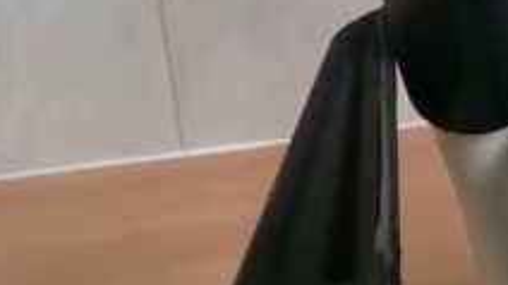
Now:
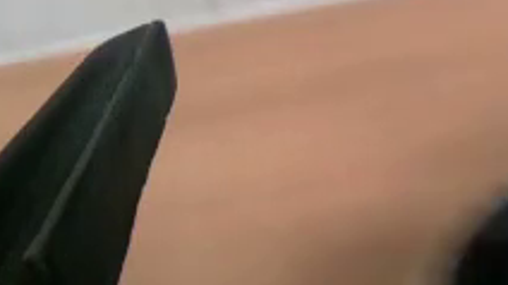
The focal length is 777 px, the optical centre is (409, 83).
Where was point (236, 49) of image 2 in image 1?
[204, 188]
